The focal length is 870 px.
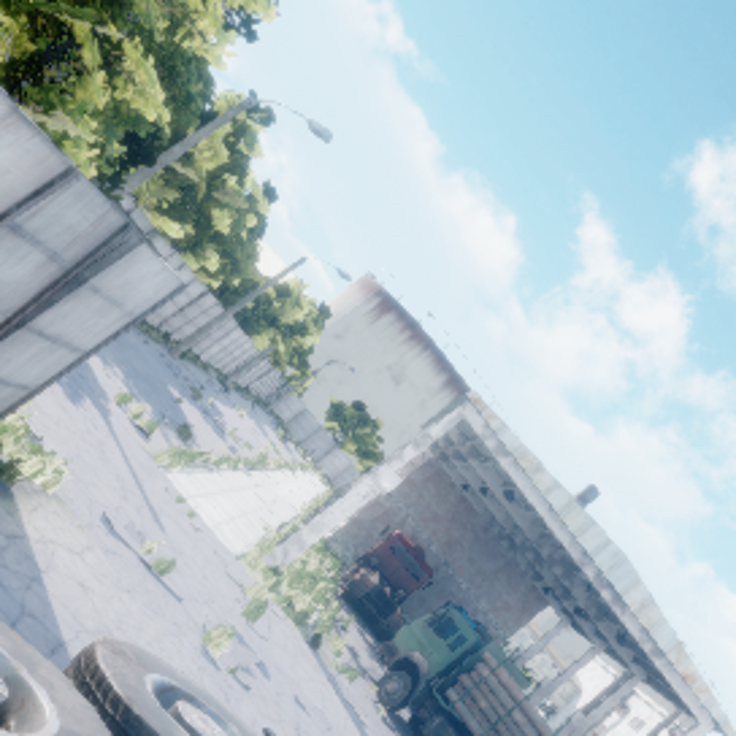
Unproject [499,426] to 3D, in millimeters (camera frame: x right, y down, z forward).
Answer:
(4155, 1899, 26425)

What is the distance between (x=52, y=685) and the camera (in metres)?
3.17

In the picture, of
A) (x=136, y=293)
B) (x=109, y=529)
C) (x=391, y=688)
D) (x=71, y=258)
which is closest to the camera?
(x=71, y=258)

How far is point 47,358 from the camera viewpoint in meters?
14.1

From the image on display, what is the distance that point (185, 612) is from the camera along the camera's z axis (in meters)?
16.2

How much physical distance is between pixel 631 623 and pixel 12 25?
21.9 metres

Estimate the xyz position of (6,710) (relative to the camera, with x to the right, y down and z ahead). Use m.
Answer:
(-1.17, 1.17, 3.03)

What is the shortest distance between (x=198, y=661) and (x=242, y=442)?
35.0 m

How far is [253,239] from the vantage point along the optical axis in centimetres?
5913

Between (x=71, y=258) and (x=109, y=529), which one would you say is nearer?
(x=71, y=258)

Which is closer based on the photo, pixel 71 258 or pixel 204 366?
pixel 71 258

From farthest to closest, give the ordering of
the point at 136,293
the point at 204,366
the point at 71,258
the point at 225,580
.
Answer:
1. the point at 204,366
2. the point at 225,580
3. the point at 136,293
4. the point at 71,258

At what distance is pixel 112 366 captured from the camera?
3007cm

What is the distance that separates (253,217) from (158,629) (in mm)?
43312

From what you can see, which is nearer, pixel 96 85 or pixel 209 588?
pixel 96 85

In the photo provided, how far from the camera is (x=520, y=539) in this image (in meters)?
39.2

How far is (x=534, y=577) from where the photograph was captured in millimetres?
45786

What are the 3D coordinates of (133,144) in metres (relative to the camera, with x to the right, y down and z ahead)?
(-3.54, -3.40, 15.75)

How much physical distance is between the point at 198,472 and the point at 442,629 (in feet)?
58.7

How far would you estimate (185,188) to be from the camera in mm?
41666

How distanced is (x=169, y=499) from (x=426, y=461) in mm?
30307

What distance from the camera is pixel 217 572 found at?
68.5ft

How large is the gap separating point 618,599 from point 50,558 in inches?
740
